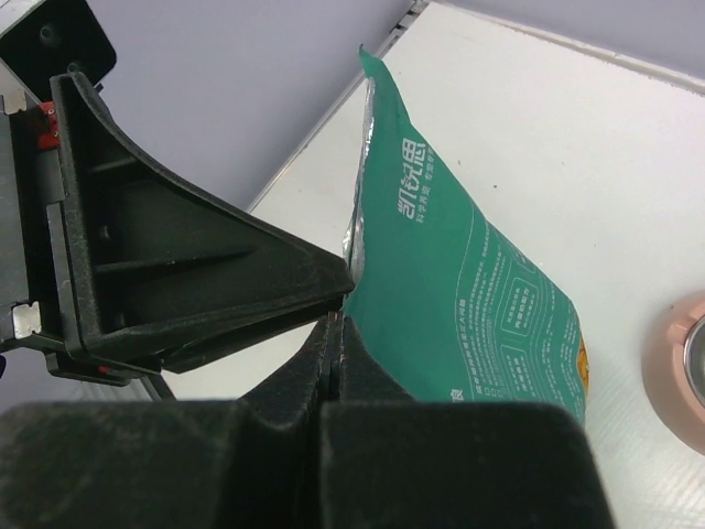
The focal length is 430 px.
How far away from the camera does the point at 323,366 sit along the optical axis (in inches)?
3.83

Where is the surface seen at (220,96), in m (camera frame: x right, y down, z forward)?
(-0.187, -0.237, 0.597)

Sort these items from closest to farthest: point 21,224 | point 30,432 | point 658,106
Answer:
point 30,432 → point 21,224 → point 658,106

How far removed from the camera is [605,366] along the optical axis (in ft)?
1.378

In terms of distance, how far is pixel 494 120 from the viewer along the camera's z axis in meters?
0.556

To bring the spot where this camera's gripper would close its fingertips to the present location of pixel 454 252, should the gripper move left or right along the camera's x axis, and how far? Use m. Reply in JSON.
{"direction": "right", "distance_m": 0.051}

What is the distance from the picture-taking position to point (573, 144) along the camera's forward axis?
0.504 meters

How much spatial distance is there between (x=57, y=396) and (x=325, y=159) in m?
0.580

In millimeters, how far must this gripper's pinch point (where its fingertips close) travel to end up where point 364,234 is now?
37

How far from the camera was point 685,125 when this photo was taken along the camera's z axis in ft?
1.513

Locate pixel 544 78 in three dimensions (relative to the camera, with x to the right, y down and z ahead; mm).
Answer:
(241, -240, 546)

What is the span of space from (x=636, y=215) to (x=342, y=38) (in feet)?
1.615

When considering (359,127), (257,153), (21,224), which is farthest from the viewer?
(257,153)

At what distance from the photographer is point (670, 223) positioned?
437 millimetres

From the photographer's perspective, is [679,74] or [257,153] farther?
[257,153]

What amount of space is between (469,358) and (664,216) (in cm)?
37.1

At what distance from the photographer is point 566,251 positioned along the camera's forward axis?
46.9cm

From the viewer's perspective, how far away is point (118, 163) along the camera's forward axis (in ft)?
0.465

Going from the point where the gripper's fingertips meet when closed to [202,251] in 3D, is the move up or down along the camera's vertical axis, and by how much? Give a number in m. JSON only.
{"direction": "up", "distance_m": 0.025}

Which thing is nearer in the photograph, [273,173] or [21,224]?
[21,224]

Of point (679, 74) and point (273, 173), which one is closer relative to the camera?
point (679, 74)

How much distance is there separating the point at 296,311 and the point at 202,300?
0.033 meters

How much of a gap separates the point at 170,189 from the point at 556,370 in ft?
0.736

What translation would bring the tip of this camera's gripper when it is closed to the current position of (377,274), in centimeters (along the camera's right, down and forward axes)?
(1.5, -1.6, 2.0)

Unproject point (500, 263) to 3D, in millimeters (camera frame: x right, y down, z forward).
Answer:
(74, -1, 219)

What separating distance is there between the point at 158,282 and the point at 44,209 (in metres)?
0.043

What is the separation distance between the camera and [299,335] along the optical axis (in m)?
0.570
